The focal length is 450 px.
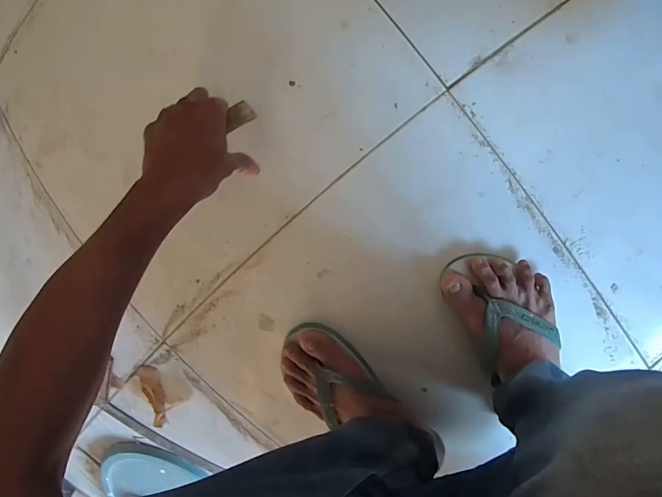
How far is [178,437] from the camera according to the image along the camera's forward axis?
0.669 m

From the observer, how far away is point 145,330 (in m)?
0.610

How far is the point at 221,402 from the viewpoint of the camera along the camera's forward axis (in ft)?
2.076

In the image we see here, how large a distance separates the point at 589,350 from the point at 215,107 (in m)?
0.551

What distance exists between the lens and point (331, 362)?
539mm

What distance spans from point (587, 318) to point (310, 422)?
415 millimetres

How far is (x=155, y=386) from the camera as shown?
2.075ft

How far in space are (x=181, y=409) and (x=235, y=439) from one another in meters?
0.095

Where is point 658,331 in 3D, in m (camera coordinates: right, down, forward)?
(0.454, 0.131, 0.506)

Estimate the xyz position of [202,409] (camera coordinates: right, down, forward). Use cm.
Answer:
(-20.8, 24.4, 64.2)

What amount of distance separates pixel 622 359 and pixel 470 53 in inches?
18.41

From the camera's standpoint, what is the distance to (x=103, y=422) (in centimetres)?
70.6

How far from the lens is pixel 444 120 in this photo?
0.461m

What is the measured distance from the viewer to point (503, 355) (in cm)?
47.5

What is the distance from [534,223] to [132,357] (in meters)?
0.600

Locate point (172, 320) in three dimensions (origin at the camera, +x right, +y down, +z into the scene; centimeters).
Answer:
(-22.5, 9.9, 59.3)

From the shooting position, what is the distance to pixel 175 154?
14.62 inches

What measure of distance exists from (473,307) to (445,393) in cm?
15.4
